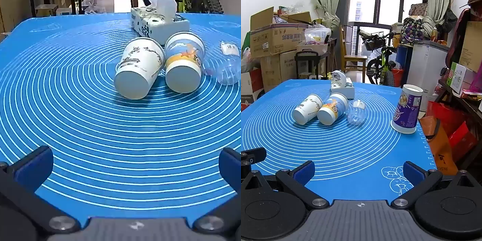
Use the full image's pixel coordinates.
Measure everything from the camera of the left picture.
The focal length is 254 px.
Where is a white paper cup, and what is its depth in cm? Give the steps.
Position in the image: (137, 71)
Edge pixels: (121, 58), (156, 78)
Size in the image = √((156 − 121)² + (78 − 58)²) = 40 px
Physical size ≈ 5.7 cm
Depth = focal length × physical size / size in the image = 254 × 5.7 / 40 = 36.2 cm
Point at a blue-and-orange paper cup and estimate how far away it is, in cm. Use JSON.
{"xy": [185, 64], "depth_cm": 35.0}
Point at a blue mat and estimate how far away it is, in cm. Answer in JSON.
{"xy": [103, 139], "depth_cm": 29.7}
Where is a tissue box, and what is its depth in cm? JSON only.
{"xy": [159, 21], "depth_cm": 49.9}
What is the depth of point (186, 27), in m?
0.52
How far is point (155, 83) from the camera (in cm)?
40.1
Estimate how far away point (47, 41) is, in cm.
55.3
